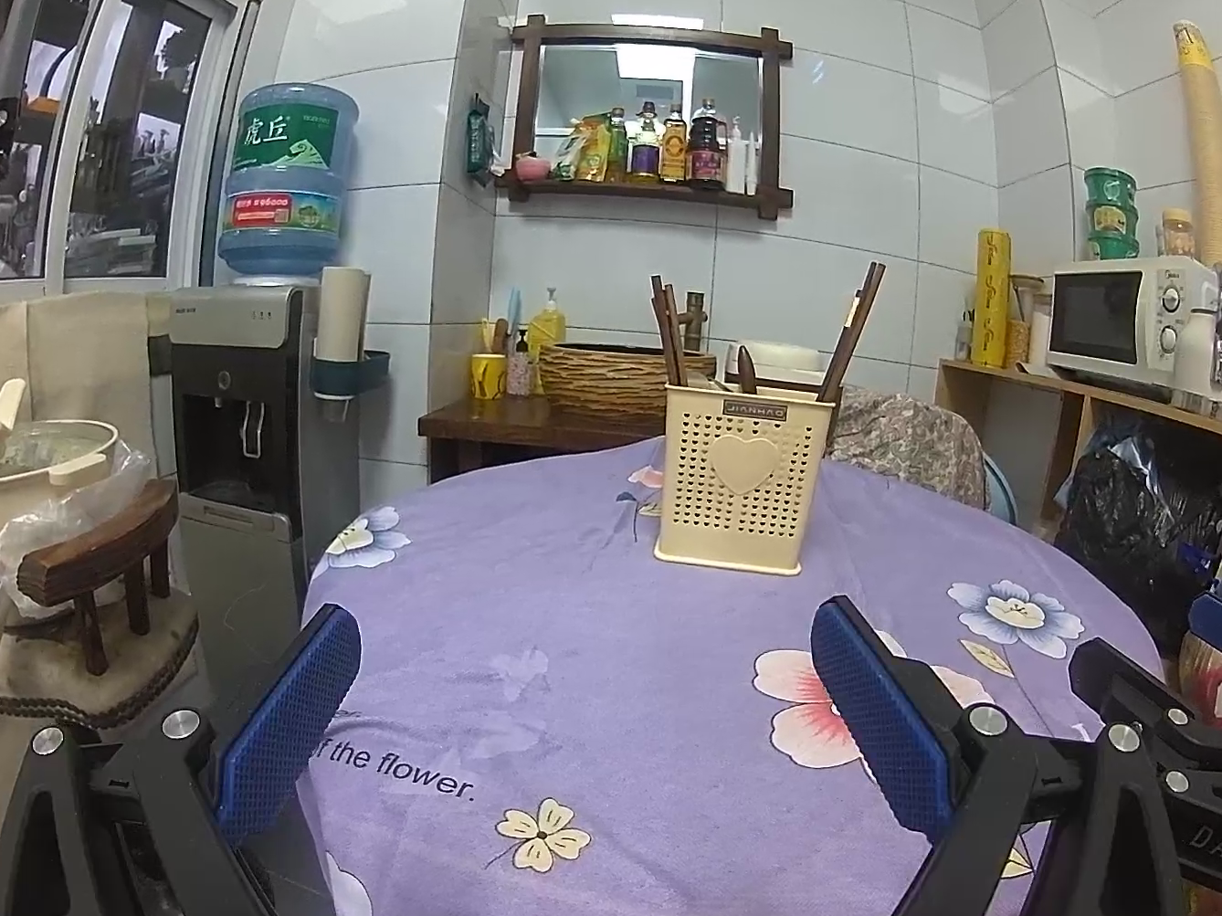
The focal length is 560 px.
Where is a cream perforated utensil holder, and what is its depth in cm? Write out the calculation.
Pixel: (737, 480)
Edge pixels: (663, 473), (815, 485)
Apparent size = √((815 − 663)² + (485 − 473)²) = 152 px
Physical size ≈ 12.9 cm
Distance = focal length × physical size ÷ apparent size = 560 × 12.9 ÷ 152 = 47.5 cm
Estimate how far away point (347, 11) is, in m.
0.952
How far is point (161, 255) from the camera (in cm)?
88.2
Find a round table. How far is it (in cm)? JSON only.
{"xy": [676, 745], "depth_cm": 25.6}
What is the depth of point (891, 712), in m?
0.074
